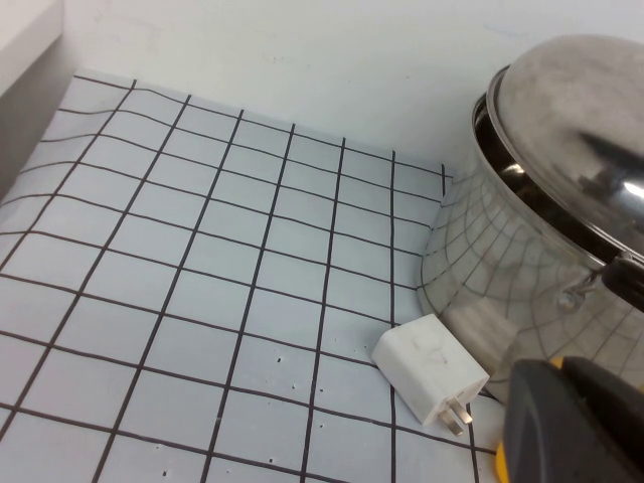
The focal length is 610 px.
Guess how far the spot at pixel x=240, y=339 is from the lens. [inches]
14.3 in.
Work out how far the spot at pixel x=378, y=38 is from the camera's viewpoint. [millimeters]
521 mm.
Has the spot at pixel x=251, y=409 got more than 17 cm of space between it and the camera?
Yes.
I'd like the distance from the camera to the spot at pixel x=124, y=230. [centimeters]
40.8 cm.
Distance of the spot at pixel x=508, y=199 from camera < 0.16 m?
No.
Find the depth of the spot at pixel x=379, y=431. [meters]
0.341 m.
